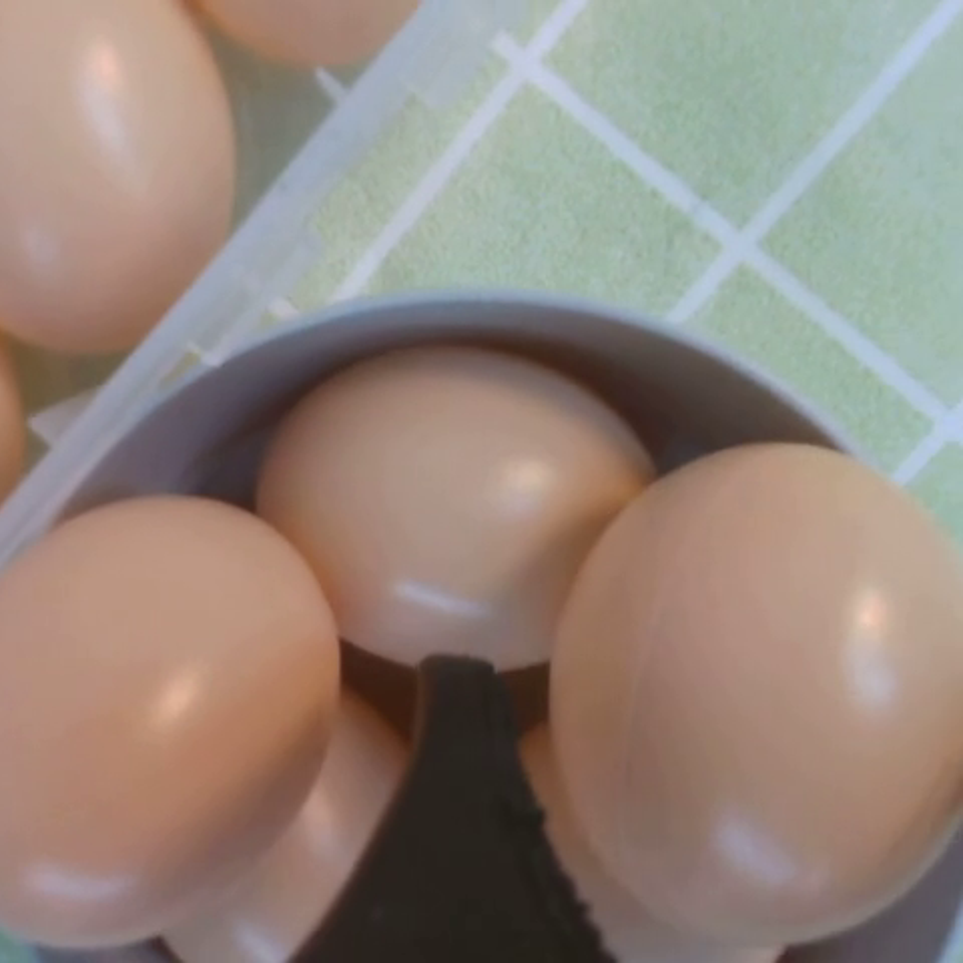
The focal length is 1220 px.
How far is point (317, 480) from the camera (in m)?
0.155
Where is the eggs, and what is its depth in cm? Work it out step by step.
Location: (442, 530)
Opposite edges: (355, 644), (517, 360)
Size in the image = sqrt((517 - 355)**2 + (644 - 360)**2) = 327 px
Physical size ~ 4.3 cm
Distance = focal length * physical size / size in the image = 1220 * 4.3 / 327 = 16.0 cm
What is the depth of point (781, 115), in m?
0.173
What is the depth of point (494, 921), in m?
0.068
